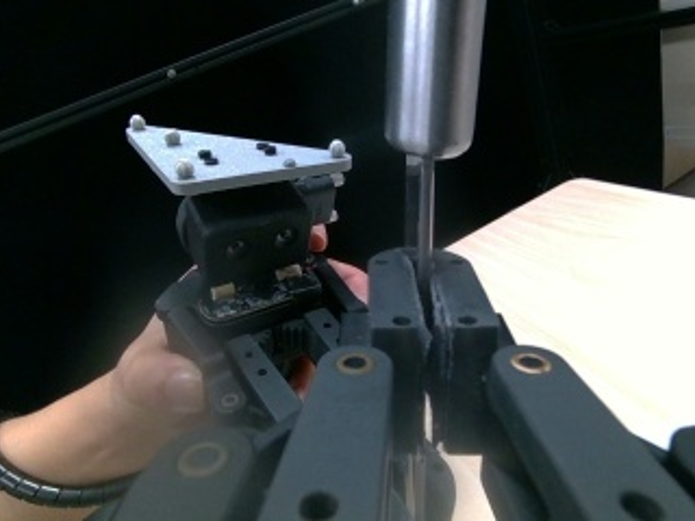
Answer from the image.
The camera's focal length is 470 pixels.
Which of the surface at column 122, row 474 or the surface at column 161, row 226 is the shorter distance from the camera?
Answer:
The surface at column 122, row 474.
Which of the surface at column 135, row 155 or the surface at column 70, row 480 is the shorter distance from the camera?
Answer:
The surface at column 70, row 480.
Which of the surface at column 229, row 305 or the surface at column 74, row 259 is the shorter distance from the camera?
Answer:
The surface at column 229, row 305.
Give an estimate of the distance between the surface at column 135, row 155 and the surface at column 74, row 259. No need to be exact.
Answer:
Roughly 29 centimeters.
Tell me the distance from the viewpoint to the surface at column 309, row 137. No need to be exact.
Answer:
Roughly 130 centimeters.
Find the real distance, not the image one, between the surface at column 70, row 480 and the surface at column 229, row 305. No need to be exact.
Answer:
Roughly 18 centimeters.
